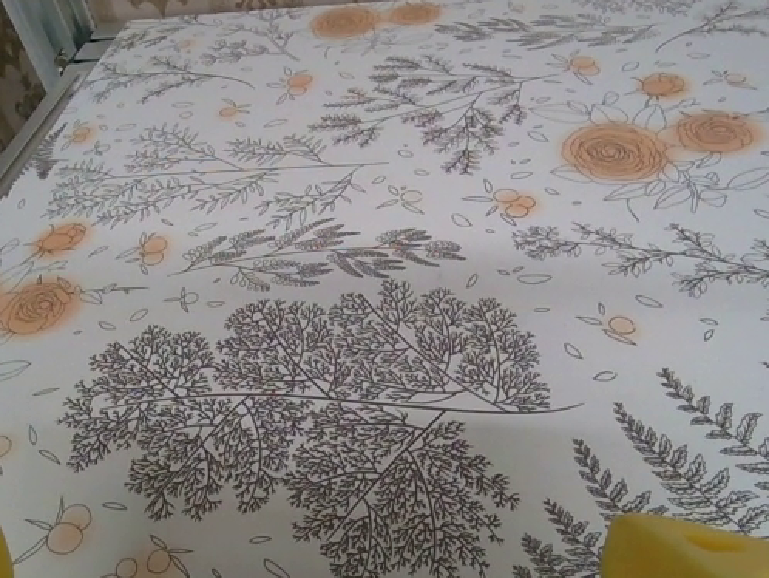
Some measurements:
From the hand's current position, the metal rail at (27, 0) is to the left.
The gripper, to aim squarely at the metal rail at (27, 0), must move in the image up.
